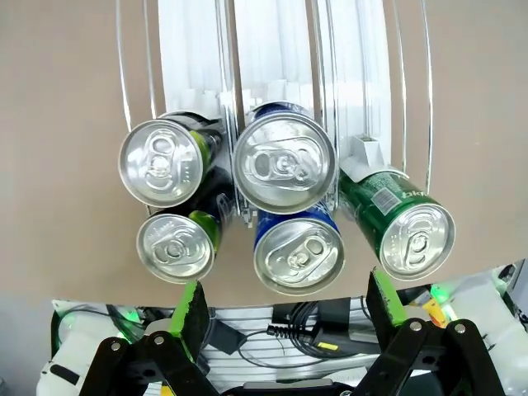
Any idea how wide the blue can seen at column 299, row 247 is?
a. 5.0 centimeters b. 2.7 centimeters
a
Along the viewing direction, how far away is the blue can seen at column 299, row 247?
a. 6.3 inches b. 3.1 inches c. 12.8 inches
a
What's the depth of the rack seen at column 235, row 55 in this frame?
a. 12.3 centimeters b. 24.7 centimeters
b
